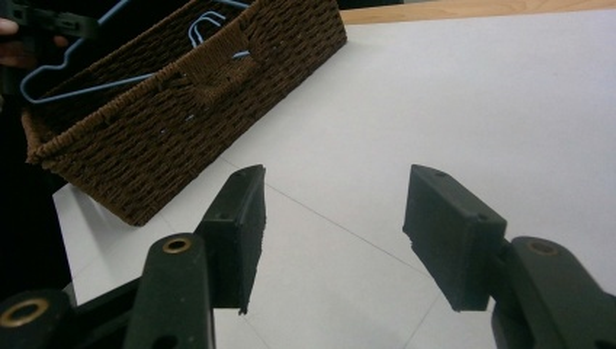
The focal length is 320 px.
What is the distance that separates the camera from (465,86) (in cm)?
28.5

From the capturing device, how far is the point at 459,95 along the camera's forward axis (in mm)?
280

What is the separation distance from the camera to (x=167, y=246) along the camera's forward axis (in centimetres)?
6.9

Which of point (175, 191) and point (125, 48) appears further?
point (125, 48)

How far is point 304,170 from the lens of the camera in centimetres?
29.6

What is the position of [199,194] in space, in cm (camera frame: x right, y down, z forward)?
(-11.6, 2.2, 34.1)

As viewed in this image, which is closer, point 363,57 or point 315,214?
point 315,214

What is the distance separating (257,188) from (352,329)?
0.128 meters

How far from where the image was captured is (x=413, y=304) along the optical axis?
177mm

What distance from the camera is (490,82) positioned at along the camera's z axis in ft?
0.903

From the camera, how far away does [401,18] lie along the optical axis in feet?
1.571

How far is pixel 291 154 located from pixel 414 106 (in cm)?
12.7

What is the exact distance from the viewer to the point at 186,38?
1.793 feet

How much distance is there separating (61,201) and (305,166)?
1.321 ft

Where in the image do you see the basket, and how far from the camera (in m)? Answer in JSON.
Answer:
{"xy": [180, 102], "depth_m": 0.328}

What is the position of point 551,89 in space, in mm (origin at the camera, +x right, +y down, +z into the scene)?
(188, -65, 241)

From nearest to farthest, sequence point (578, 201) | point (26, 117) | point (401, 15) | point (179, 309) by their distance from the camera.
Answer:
point (179, 309) < point (578, 201) < point (26, 117) < point (401, 15)

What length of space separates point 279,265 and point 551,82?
0.836ft
